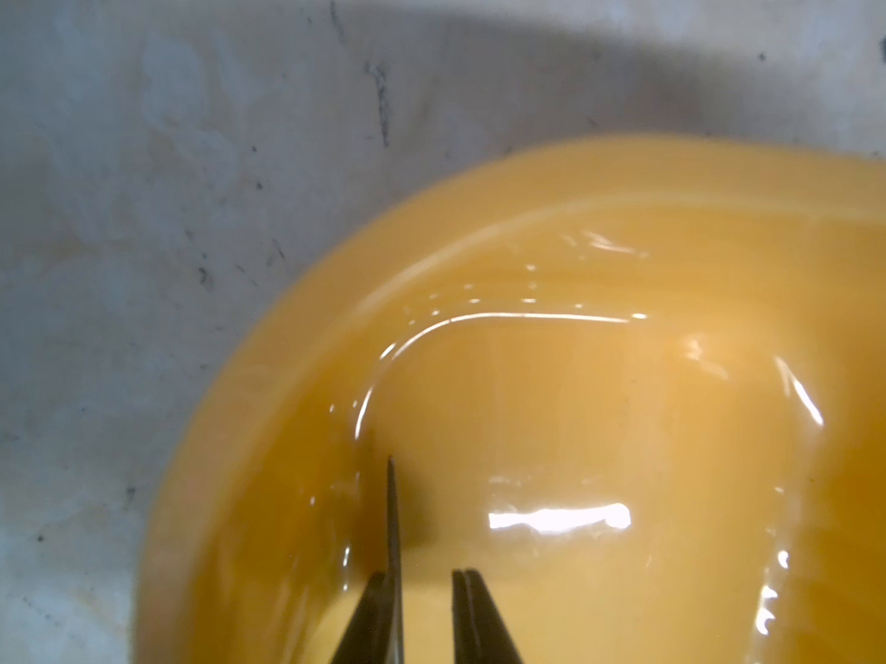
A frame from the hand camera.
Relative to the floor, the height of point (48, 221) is 0.0 centimeters.
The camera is 10.3 centimeters above the floor.
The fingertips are 1.8 centimeters off the floor.
